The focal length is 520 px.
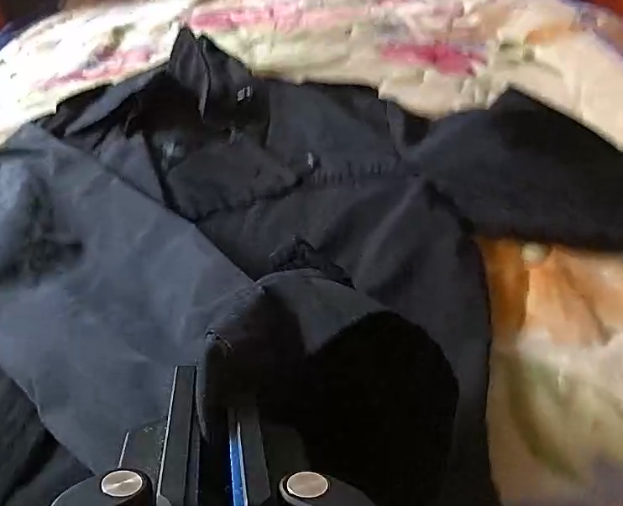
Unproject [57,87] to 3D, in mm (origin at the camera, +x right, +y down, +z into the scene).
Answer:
(-395, -268, 742)

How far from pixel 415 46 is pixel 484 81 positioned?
0.548 feet

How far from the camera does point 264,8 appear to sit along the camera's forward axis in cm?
104.9

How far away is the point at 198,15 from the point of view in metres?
1.06

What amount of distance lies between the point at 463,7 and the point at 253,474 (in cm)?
96.9

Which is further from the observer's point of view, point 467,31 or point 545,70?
point 467,31

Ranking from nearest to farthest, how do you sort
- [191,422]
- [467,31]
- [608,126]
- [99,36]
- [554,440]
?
[191,422] → [554,440] → [608,126] → [467,31] → [99,36]

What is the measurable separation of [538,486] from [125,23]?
1.18 metres

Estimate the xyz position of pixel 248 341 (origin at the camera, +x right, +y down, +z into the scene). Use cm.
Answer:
(-1.4, 2.0, 11.7)

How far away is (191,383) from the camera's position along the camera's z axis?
4.45 inches

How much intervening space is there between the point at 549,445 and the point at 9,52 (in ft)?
3.90

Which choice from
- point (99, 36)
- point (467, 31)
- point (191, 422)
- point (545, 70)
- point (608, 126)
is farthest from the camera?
point (99, 36)

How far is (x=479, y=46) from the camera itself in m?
0.72

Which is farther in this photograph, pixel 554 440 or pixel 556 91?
pixel 556 91

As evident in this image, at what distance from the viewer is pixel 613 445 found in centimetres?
17.4

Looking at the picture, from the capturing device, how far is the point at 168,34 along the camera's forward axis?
94.0 cm

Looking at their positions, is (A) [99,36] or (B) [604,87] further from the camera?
(A) [99,36]

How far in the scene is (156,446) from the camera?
92 mm

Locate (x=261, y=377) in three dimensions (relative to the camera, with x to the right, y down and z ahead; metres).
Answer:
(-0.011, 0.028, 0.116)

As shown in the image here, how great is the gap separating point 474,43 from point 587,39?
0.596 ft

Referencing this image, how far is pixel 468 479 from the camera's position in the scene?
16.5 cm

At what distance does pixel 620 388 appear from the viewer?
19.4cm

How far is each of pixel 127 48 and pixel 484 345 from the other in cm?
89.1
